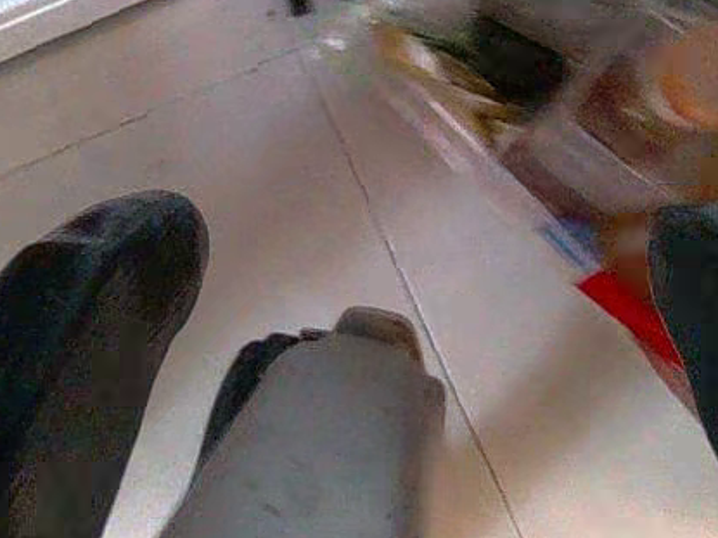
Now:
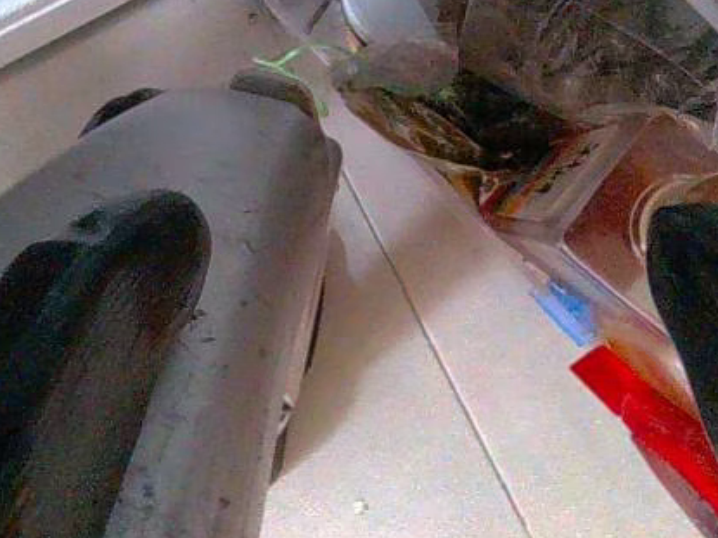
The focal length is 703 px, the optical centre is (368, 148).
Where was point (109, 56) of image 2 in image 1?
[138, 44]
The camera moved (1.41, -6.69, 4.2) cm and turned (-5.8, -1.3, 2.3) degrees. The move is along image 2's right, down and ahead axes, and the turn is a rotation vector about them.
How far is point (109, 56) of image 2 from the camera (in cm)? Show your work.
Same point in image 1: (138, 44)
Lens distortion: small
Corrected for the turn = (138, 44) rotated by (5.8, 1.3, -2.3) degrees = (146, -20)
Shift in y = -20 - 56 = -76 px
Pixels from centre = -20 - 148 = -168 px
Depth = (focal length × move down - pixels from centre × move ahead) / shift = (703 × (-6.69) - (-168) × 4.2) / (-76) = (-4703.07 - (-705.6)) / (-76) = -3997.47 / (-76) = 52.6 cm
